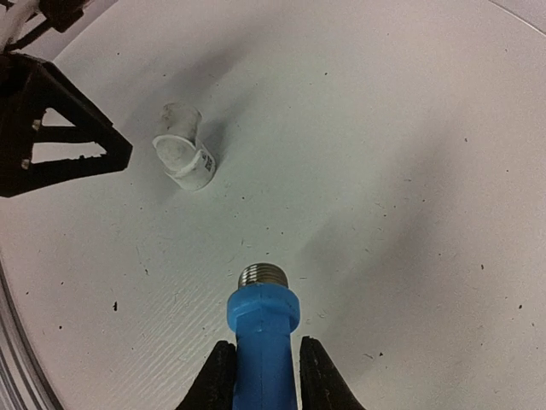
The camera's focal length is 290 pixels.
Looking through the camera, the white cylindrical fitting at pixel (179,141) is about 7.9 inches away.
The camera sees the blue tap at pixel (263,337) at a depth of 3.3 inches.
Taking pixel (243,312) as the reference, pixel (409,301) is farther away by 3.2 inches.
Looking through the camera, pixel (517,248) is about 6.6 inches away.
